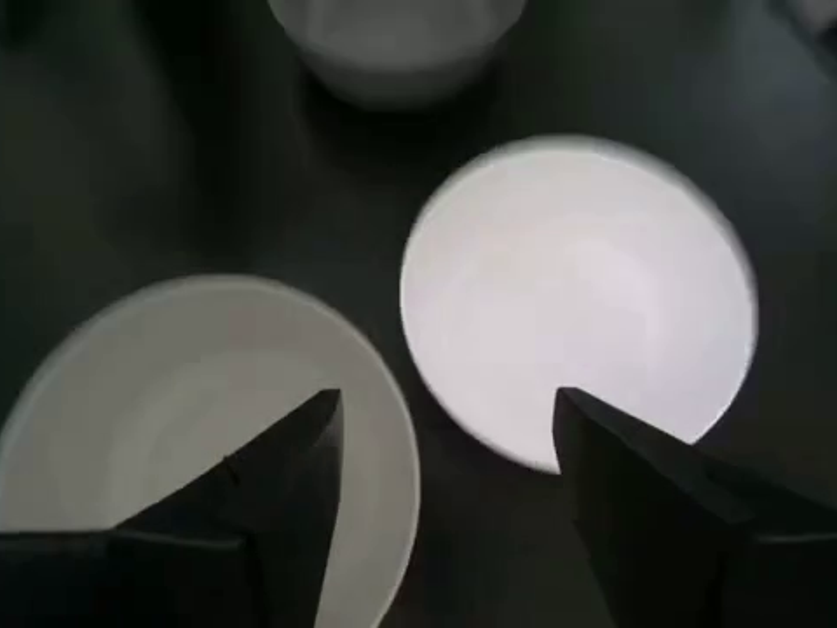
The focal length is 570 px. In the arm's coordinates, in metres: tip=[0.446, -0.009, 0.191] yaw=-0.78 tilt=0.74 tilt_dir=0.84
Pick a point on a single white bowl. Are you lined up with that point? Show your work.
Single white bowl: pixel (579, 299)
Going straight down, the gripper lands at: (438, 500)
Offset right in the picture: about 0.080 m
Offset up in the picture: about 0.104 m
Picture right, in the arm's axes = (cos(yaw), sin(yaw)) = (cos(-0.78), sin(-0.78)) = (0.711, -0.703)
Picture up, in the arm's axes = (-sin(yaw), cos(yaw)) = (0.703, 0.711)
Move = offset right * picture right + offset up * picture up = 0.080 * (0.711, -0.703) + 0.104 * (0.703, 0.711) = (0.130, 0.018) m
Target = tip + move = (0.446, -0.009) + (0.130, 0.018) = (0.576, 0.009) m
Length of the move = sqrt(0.130^2 + 0.018^2) = 0.131 m
Lined up (within 0.02 m)? 0.131 >= 0.02, so no
